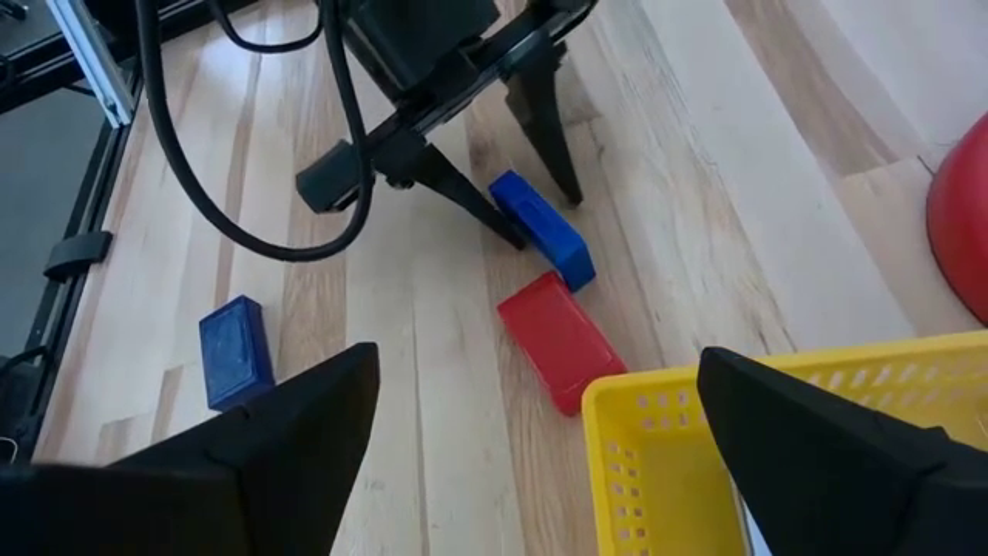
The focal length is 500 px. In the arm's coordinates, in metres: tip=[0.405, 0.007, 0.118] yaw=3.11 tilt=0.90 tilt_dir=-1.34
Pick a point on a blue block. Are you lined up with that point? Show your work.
Blue block: pixel (558, 240)
Going straight down, the gripper lands at: (592, 433)
Error right in the picture ≈ -0.011 m
Error up in the picture ≈ 0.095 m
Picture right, in the arm's axes = (cos(yaw), sin(yaw)) = (cos(3.11), sin(3.11)) = (-1.000, 0.032)
Picture up, in the arm's axes = (-sin(yaw), cos(yaw)) = (-0.032, -1.000)
Move = error right * picture right + error up * picture up = -0.011 * (-1.000, 0.032) + 0.095 * (-0.032, -1.000) = (0.008, -0.095) m
Target = tip + move = (0.405, 0.007) + (0.008, -0.095) = (0.413, -0.088) m
Length of the move = sqrt(0.008^2 + (-0.095)^2) = 0.095 m
Lined up (within 0.02 m)? 0.095 >= 0.02, so no
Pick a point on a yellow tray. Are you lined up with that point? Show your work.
Yellow tray: pixel (917, 379)
Going straight down, the gripper lands at: (592, 433)
Error right in the picture ≈ 0.106 m
Error up in the picture ≈ 0.014 m
Picture right, in the arm's axes = (cos(yaw), sin(yaw)) = (cos(3.11), sin(3.11)) = (-1.000, 0.032)
Picture up, in the arm's axes = (-sin(yaw), cos(yaw)) = (-0.032, -1.000)
Move = error right * picture right + error up * picture up = 0.106 * (-1.000, 0.032) + 0.014 * (-0.032, -1.000) = (-0.106, -0.011) m
Target = tip + move = (0.405, 0.007) + (-0.106, -0.011) = (0.299, -0.004) m
Length of the move = sqrt((-0.106)^2 + (-0.011)^2) = 0.107 m
Lined up (within 0.02 m)? 0.107 >= 0.02, so no
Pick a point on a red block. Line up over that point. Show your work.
Red block: pixel (571, 354)
Going straight down, the gripper lands at: (592, 433)
Error right in the picture ≈ -0.011 m
Error up in the picture ≈ 0.044 m
Picture right, in the arm's axes = (cos(yaw), sin(yaw)) = (cos(3.11), sin(3.11)) = (-1.000, 0.032)
Picture up, in the arm's axes = (-sin(yaw), cos(yaw)) = (-0.032, -1.000)
Move = error right * picture right + error up * picture up = -0.011 * (-1.000, 0.032) + 0.044 * (-0.032, -1.000) = (0.010, -0.044) m
Target = tip + move = (0.405, 0.007) + (0.010, -0.044) = (0.415, -0.037) m
Length of the move = sqrt(0.010^2 + (-0.044)^2) = 0.045 m
Lined up already (within 0.02 m)? 0.045 >= 0.02, so no
